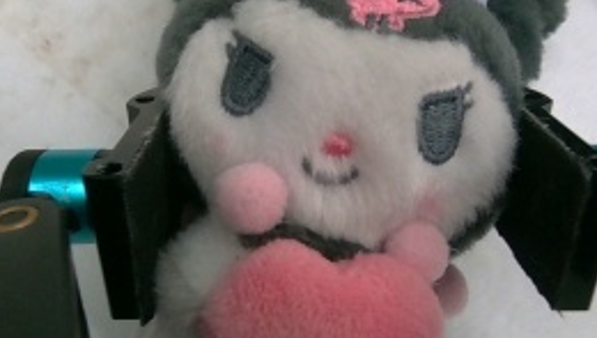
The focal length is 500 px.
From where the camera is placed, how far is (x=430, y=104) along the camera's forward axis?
8.0cm

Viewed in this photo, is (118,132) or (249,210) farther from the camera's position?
(118,132)

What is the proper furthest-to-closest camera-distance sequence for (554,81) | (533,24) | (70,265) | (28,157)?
1. (554,81)
2. (533,24)
3. (28,157)
4. (70,265)

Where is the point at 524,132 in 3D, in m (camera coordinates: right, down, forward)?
(0.041, -0.007, 0.090)

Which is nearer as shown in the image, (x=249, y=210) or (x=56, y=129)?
(x=249, y=210)

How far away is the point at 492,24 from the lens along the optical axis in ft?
0.275

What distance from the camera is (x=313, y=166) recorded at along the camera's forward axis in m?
0.079

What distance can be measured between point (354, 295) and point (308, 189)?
0.73 inches

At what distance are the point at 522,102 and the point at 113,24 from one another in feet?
0.338

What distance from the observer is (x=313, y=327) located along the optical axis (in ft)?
0.215

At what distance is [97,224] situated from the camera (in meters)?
0.073

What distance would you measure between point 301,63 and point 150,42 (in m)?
0.069

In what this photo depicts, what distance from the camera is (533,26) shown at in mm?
103

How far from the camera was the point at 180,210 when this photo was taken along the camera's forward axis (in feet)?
0.294

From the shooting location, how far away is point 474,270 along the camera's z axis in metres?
0.118

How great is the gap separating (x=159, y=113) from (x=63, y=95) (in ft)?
0.172

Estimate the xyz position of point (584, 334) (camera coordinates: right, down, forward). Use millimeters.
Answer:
(65, 38, 116)

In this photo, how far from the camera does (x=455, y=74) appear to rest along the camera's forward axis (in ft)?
0.265

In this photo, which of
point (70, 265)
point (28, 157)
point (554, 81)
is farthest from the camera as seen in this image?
point (554, 81)

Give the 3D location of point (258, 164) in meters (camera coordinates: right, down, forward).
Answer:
(-0.006, -0.001, 0.079)

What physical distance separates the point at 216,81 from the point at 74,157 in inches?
1.06

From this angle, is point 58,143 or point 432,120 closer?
point 432,120
